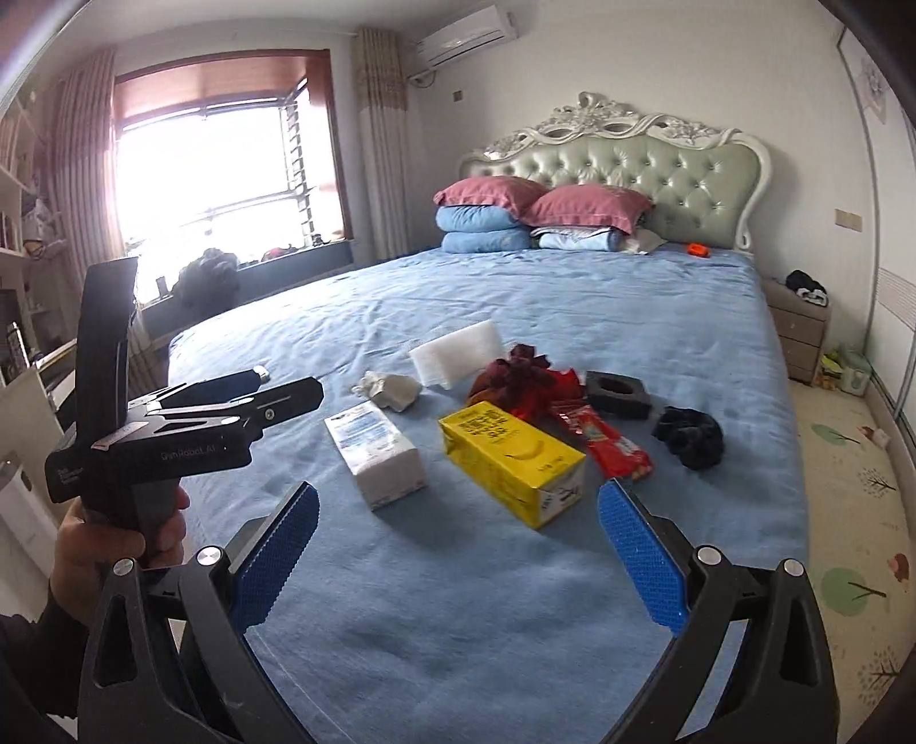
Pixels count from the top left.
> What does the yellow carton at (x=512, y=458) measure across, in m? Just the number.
0.061
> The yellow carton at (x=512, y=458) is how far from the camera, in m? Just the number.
0.235
